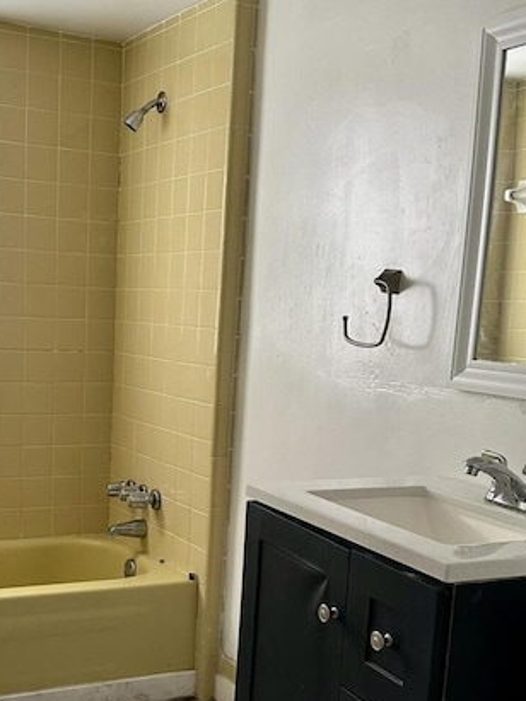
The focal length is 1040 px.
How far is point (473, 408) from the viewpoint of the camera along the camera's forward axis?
2.34 metres

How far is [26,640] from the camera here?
3.04 m

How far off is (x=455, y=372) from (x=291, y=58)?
1181 millimetres

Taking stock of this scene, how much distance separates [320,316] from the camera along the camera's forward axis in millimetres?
2915

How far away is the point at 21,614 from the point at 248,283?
4.03 ft

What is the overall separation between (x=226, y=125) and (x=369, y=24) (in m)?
0.66

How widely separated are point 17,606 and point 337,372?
46.7 inches

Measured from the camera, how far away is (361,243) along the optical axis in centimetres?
276

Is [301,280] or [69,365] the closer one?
[301,280]

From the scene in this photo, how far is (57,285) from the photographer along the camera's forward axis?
388 cm

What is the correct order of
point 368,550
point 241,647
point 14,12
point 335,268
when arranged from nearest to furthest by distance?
point 368,550 < point 241,647 < point 335,268 < point 14,12

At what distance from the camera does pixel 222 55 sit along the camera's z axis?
10.9 feet

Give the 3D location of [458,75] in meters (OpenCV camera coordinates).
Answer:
(0.43, -0.60, 2.44)

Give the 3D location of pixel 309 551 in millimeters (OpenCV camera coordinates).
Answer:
(91, 386, 1982)

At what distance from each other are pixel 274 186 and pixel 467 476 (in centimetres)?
120

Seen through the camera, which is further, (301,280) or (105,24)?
(105,24)

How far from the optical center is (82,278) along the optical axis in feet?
12.9

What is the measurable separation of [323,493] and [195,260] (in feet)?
4.70

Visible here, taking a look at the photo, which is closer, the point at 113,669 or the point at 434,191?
the point at 434,191

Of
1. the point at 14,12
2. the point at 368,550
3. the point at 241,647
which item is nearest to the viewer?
the point at 368,550

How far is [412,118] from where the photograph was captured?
2587mm

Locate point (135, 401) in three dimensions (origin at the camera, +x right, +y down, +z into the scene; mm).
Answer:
(-470, 189, 3835)

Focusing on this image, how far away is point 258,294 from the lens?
10.6ft
